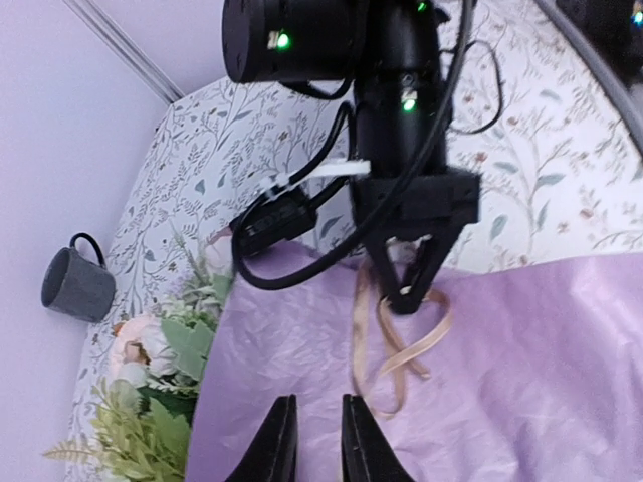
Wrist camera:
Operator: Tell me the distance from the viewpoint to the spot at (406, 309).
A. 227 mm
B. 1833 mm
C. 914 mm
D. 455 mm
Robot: A
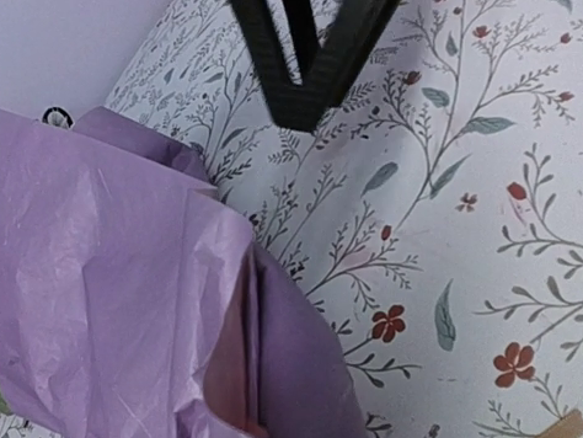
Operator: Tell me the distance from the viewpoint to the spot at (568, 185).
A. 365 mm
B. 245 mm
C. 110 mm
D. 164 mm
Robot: D
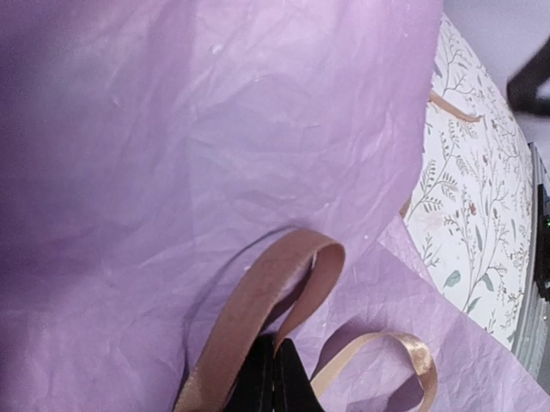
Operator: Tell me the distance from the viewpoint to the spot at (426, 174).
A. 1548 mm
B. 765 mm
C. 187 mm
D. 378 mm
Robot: C
